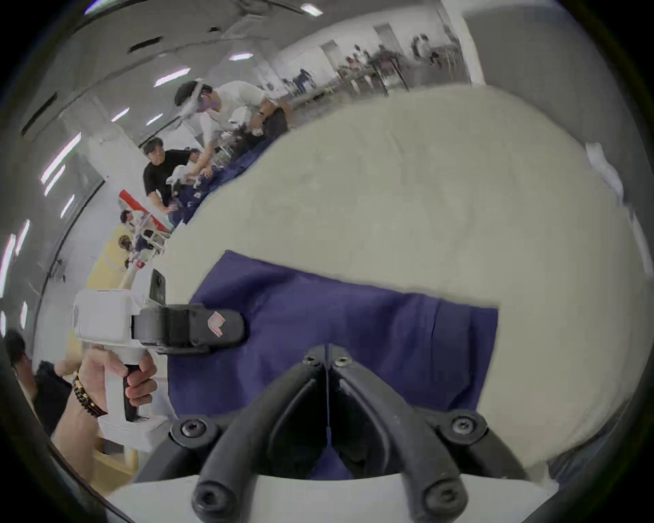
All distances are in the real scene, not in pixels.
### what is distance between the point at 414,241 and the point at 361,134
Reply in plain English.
The distance separating the point at 414,241 and the point at 361,134 is roughly 41.3 cm.

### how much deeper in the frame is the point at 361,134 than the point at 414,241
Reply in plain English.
Depth-wise, the point at 361,134 exceeds the point at 414,241 by 24.4 cm.

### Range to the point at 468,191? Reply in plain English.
The camera is separated from the point at 468,191 by 21.6 cm.

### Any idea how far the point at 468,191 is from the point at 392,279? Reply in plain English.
The point at 468,191 and the point at 392,279 sit about 17.5 cm from each other.

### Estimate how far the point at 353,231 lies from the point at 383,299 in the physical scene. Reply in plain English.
The point at 383,299 and the point at 353,231 are 12.4 cm apart.

